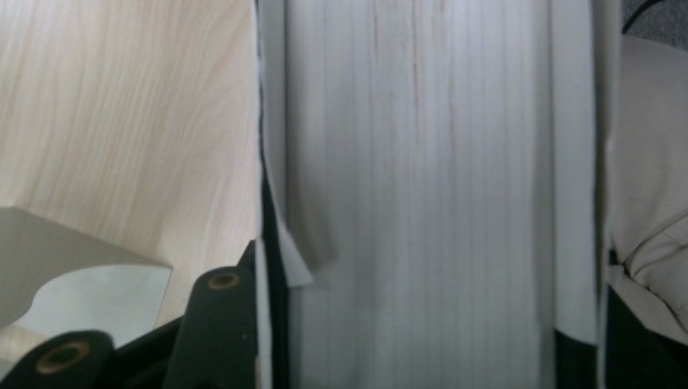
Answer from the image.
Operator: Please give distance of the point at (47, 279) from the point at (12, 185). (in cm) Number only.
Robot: 7.8
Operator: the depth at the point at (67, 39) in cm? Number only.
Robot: 27.4
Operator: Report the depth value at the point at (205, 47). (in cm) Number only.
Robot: 27.0
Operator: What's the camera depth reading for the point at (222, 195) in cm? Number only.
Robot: 26.9
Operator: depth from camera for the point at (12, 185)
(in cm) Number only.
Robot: 27.7
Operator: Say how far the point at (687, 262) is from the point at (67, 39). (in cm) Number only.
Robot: 56.4
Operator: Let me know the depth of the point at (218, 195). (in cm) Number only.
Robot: 26.9
